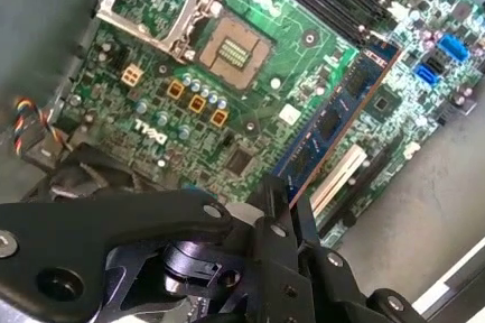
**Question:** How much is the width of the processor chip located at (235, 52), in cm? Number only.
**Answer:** 4.0

